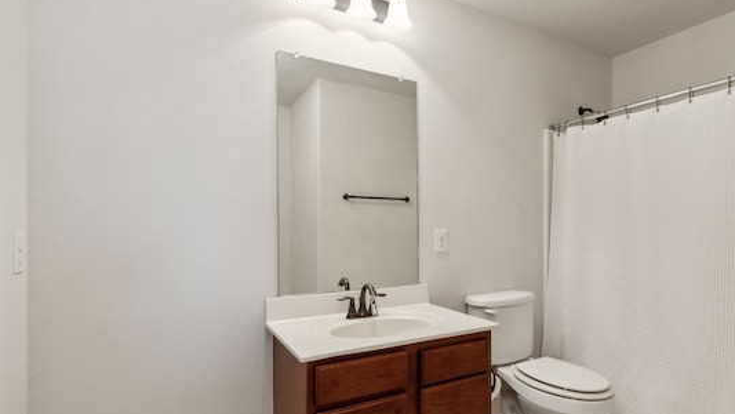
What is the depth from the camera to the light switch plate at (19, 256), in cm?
119.1
